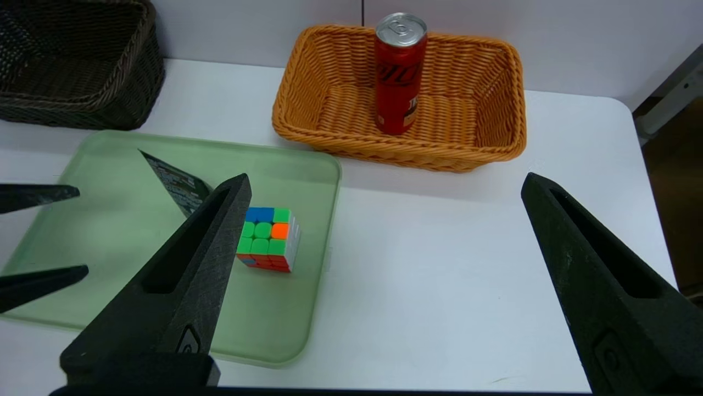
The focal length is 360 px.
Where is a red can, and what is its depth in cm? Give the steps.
Location: (400, 75)
Endpoints: (376, 74), (421, 74)
Size in the image = 421 − 376 = 45 px
Real size ≈ 5.2 cm
Depth = focal length × real size / size in the image = 360 × 5.2 / 45 = 41.6 cm
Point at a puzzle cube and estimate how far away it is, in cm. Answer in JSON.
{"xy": [267, 240], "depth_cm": 38.1}
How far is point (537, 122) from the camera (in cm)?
52.4
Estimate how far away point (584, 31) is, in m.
0.454
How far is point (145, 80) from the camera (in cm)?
51.7
